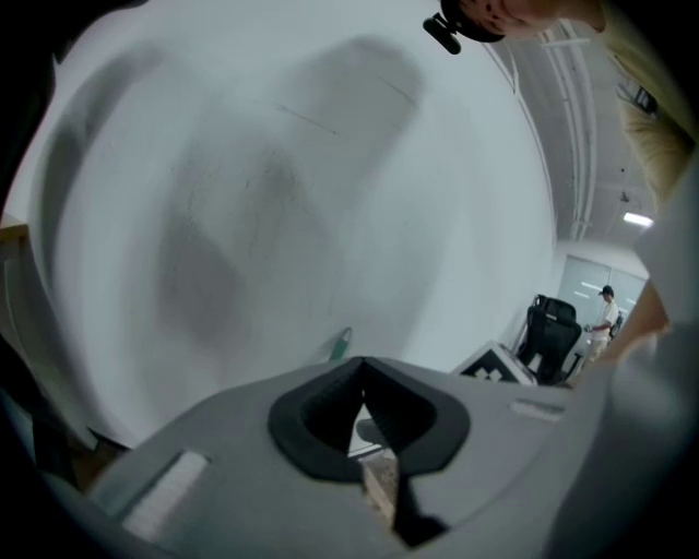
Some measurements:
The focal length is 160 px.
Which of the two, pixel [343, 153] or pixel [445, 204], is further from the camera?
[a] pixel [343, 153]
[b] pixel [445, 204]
b
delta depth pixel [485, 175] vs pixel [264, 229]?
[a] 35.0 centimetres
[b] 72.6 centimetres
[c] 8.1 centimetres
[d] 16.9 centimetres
d
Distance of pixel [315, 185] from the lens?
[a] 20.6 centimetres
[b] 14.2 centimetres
a
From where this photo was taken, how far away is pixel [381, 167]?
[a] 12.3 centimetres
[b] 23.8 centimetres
b
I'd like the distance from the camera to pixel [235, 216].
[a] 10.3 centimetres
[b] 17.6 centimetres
b
